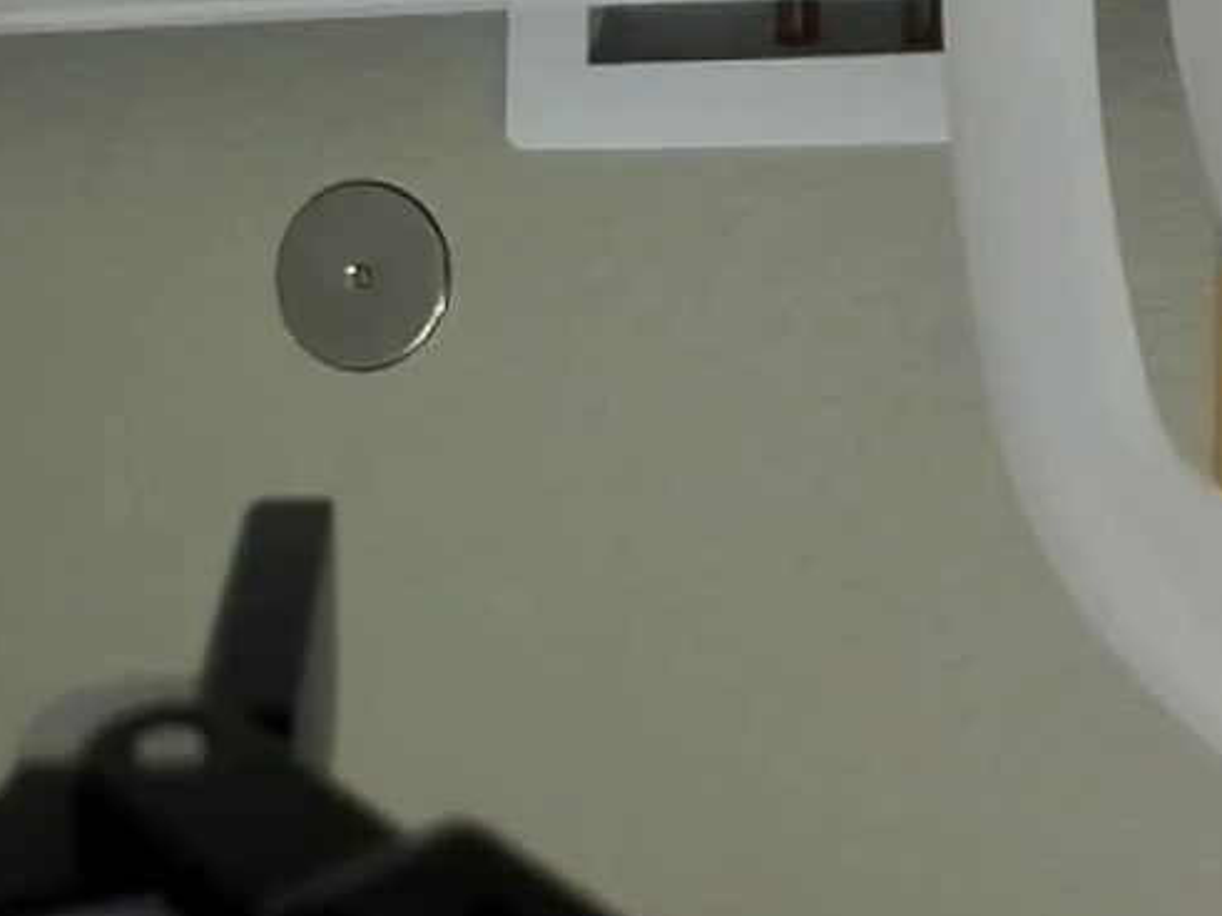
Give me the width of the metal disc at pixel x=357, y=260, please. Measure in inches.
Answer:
3.7 in.
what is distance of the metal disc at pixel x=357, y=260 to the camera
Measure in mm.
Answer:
938 mm.
